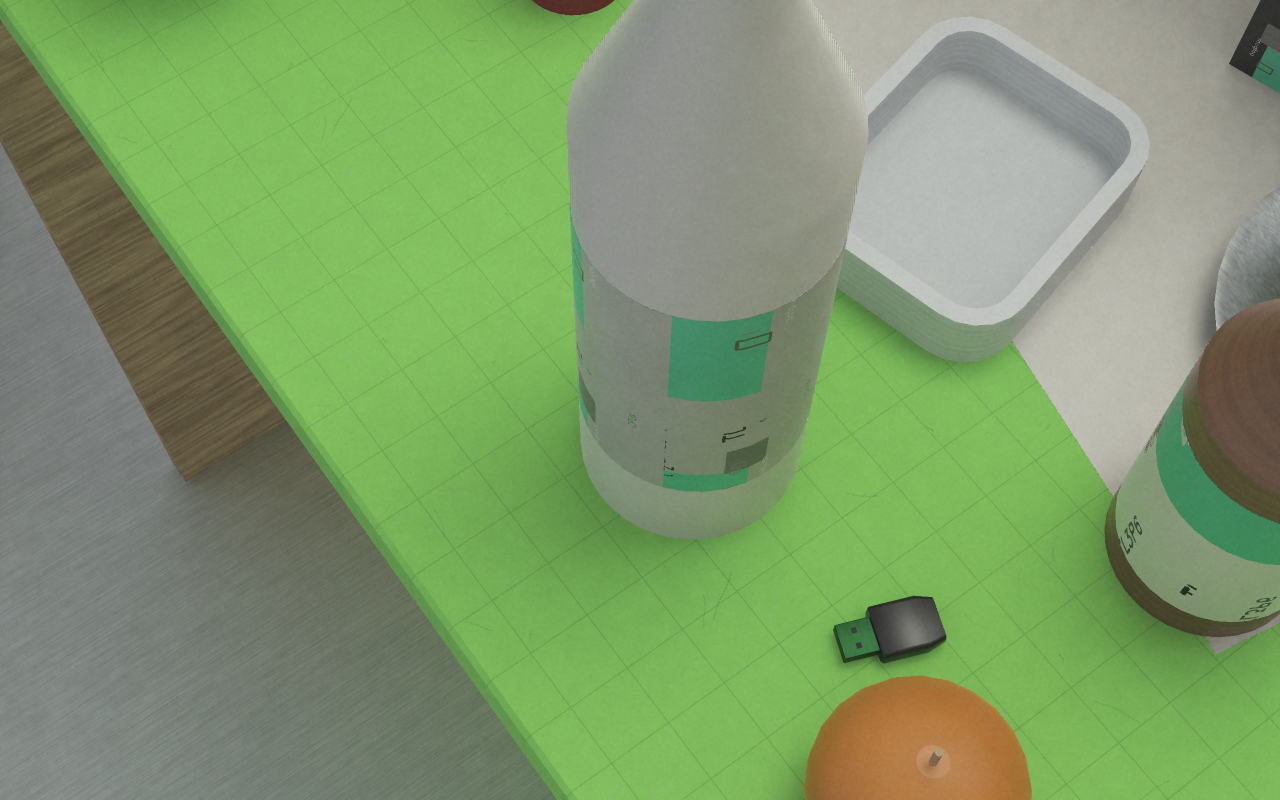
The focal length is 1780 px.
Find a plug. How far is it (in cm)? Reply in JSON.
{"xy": [892, 631], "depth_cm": 57.5}
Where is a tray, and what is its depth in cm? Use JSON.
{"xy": [982, 186], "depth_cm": 65.7}
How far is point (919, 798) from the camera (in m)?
0.498
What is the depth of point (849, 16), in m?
0.696
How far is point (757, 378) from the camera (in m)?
0.498
